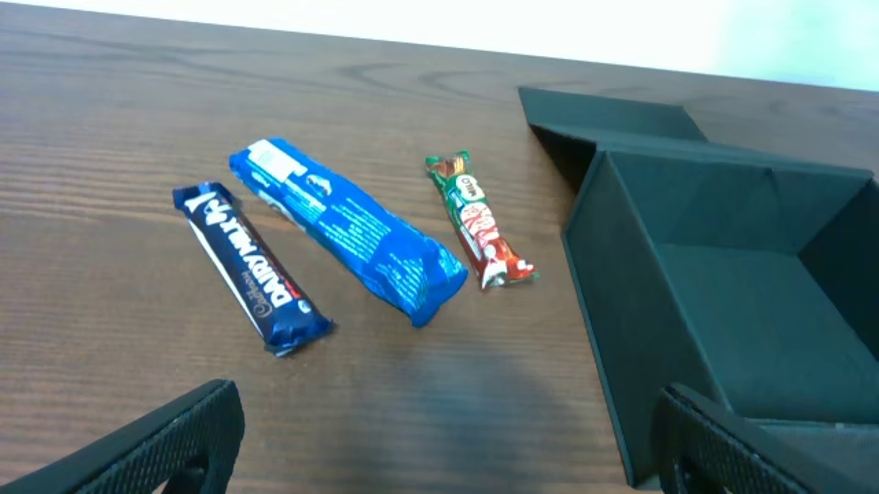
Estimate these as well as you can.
### what's the forward distance to the blue chocolate bar at pixel (409, 272) from the fingertips along the approach axis
[centimeters]
About 15.3 centimetres.

### Work out how far left or right the blue chocolate bar at pixel (409, 272) is from the claw. [centimeters]
1.8 centimetres to the left.

